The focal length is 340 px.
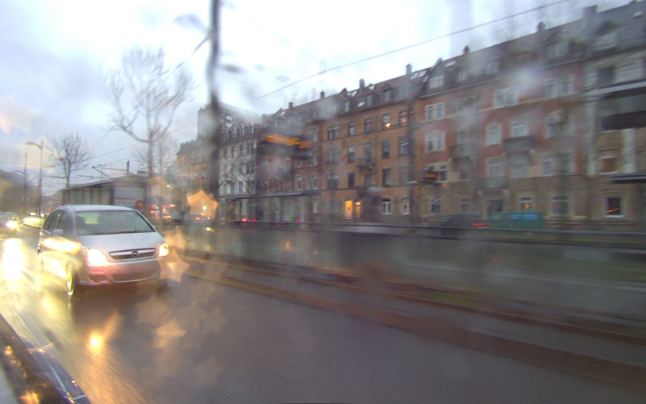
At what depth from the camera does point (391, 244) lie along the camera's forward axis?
17.3 feet

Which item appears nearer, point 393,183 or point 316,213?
point 393,183

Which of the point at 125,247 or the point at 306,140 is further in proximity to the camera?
the point at 306,140

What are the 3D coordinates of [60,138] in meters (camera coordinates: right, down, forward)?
(-16.89, -3.97, 22.04)

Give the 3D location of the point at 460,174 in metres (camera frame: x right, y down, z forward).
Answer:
(15.43, -2.75, 36.29)

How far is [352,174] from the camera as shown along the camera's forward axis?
1807 inches

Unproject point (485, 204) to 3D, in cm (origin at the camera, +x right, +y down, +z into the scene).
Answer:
(1707, 34, 3431)

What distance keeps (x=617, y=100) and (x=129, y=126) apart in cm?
1404

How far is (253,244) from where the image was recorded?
784cm

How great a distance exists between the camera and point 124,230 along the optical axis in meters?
6.84

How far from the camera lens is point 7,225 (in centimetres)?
2083

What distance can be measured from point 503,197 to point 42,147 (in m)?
40.0

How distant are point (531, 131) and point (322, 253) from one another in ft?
102

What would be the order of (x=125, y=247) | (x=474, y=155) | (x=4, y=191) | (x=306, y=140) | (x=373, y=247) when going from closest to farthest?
(x=373, y=247) → (x=125, y=247) → (x=306, y=140) → (x=474, y=155) → (x=4, y=191)

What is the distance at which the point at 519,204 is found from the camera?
3225 centimetres

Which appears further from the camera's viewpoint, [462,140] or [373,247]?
[462,140]

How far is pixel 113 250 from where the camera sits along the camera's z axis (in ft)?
21.2

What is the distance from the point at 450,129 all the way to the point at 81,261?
37.1 meters

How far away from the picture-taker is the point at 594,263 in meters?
3.55

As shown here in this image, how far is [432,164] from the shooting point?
38104 millimetres

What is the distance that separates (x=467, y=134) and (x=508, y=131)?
386 cm

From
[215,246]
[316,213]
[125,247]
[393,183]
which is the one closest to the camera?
[125,247]

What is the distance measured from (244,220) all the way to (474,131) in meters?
33.8
